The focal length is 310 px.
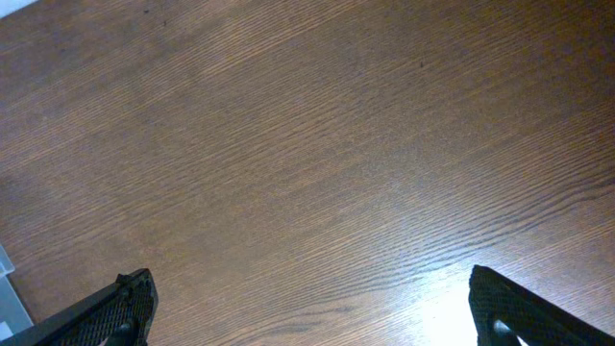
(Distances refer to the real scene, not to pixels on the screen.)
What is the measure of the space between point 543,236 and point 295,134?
0.266m

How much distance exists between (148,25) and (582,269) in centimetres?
50.0

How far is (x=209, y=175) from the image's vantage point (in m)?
0.316

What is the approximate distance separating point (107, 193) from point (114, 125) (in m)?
0.071

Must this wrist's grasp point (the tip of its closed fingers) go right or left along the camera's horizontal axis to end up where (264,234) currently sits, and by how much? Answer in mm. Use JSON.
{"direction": "left", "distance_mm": 40}

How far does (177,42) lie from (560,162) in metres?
0.403

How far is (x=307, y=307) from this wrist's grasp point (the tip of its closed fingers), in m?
0.240

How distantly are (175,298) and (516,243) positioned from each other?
34.7cm

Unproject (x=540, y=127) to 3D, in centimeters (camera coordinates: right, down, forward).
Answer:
(23.3, -4.4, 30.5)

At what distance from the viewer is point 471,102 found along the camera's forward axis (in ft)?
1.009

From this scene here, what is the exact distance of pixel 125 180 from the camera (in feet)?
1.045

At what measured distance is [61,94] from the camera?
0.321 metres

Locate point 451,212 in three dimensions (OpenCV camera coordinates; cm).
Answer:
(14.5, 4.1, 30.8)

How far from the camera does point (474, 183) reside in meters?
0.307

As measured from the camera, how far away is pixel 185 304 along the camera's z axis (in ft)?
1.038

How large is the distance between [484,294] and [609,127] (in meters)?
0.342

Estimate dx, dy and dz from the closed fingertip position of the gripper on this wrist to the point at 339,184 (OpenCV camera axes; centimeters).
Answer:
(3.5, -2.3, 21.7)

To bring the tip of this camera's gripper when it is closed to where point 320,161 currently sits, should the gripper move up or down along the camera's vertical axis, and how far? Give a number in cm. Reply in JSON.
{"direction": "up", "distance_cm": 4.5}

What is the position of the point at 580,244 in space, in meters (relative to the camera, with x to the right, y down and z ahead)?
(0.272, 0.072, 0.304)

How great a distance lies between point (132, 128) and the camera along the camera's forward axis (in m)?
0.319

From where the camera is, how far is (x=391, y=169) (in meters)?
0.310

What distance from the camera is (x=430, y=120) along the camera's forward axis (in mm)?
309
